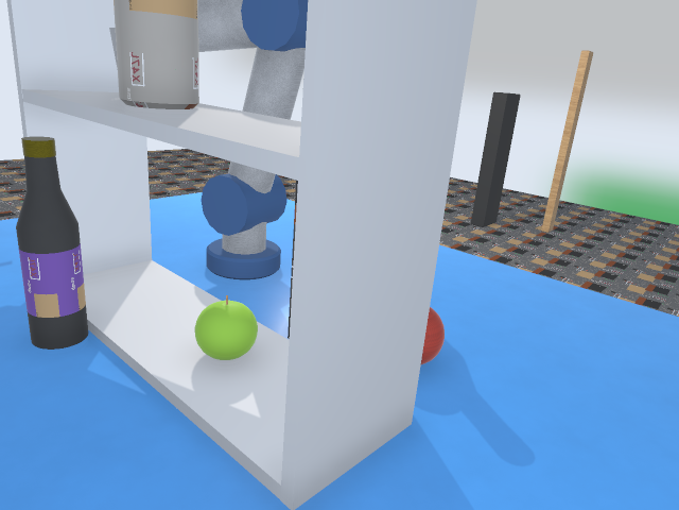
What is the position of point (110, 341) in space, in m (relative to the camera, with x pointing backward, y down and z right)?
(-0.586, 0.099, -0.261)

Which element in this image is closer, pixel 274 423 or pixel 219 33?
pixel 274 423

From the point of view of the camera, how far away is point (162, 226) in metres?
1.034

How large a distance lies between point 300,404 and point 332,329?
0.187 ft

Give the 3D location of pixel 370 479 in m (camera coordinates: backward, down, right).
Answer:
(-0.435, 0.190, 0.026)

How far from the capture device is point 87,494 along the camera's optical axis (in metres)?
0.396

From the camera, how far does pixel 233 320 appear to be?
53.8 centimetres

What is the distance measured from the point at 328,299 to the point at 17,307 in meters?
0.518

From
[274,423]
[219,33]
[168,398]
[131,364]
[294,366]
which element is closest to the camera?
[294,366]

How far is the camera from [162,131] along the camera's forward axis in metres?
0.420

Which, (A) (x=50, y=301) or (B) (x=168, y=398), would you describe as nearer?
(B) (x=168, y=398)

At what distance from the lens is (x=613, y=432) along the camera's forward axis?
0.522m

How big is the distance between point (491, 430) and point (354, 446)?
0.155 meters

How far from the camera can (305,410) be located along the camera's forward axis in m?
0.371

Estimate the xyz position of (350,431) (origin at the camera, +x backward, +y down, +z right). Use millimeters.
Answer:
(-427, 147, 9)

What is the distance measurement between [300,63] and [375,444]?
51.0cm

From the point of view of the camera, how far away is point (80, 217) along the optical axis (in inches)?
28.36

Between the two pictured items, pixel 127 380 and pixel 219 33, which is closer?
pixel 127 380

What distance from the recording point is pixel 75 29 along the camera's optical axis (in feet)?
2.131

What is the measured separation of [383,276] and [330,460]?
0.514ft

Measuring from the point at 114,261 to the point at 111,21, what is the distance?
0.335 metres

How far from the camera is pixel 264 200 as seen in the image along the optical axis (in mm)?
799

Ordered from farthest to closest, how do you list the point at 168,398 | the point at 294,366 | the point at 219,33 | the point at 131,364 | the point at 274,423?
the point at 219,33 > the point at 131,364 > the point at 168,398 > the point at 274,423 > the point at 294,366
